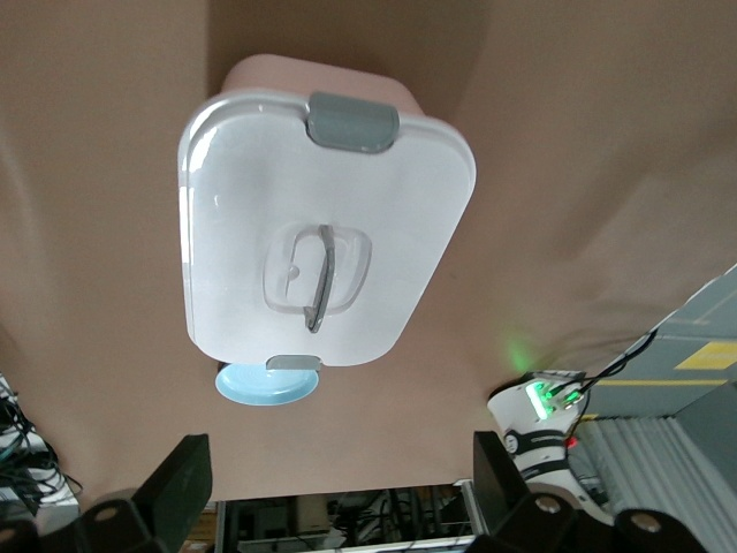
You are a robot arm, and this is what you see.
1. Is the distance from the camera to the point at 508,309 greater than the distance to the point at 485,60? Reply YES or NO.
YES
2. Would the point at 485,421 be more than 50 cm from the camera in this shot? Reply YES or NO.
YES
3. From this vantage point, how far off is the point at 218,441 (centimetres)? Tell me briefly.
101.4 cm from the camera.
4. What margin of depth does the point at 119,476 have over the point at 388,328 (centimetres)? Tell me briefly.
57.3 cm.
5. How much distance separates the camera from the point at 107,211 (centimetres)? Tell me briefly.
Maybe 51.8 cm.
6. Distance, the point at 119,476 to the point at 107,211 (centimetres)? Tell me briefly.
Just about 85.9 cm.
